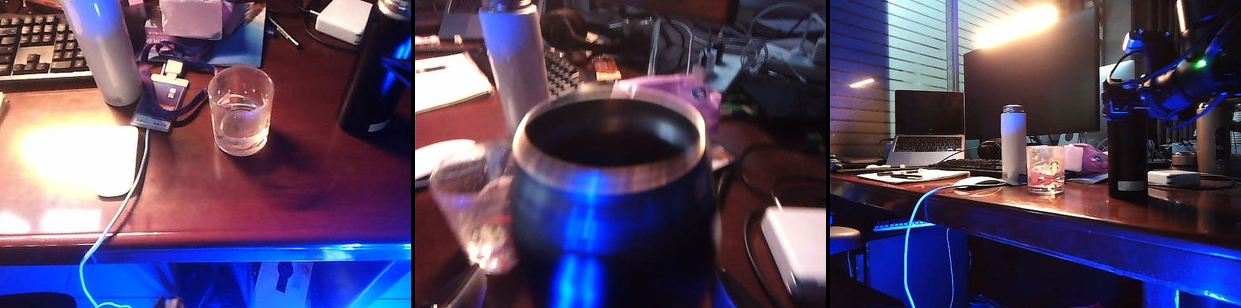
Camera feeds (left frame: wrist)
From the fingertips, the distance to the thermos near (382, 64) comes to 0.39 m.
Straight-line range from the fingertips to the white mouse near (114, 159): 0.42 m.
